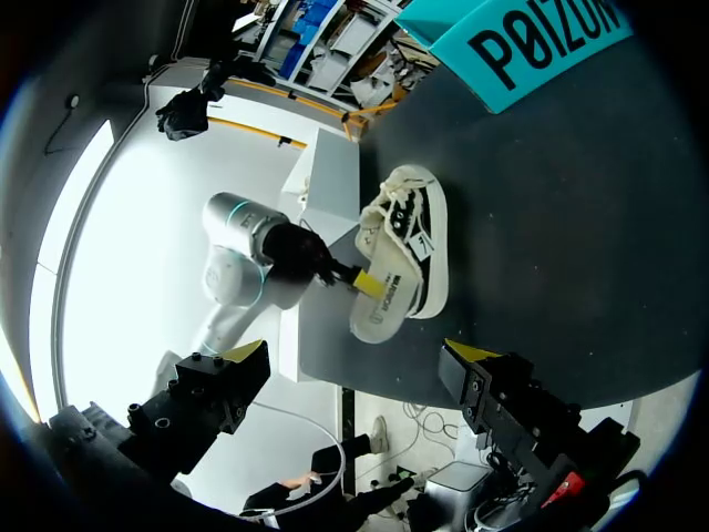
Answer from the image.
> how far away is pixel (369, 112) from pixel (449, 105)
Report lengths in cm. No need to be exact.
roughly 204 centimeters
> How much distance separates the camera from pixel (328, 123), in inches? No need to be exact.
roughly 81 inches
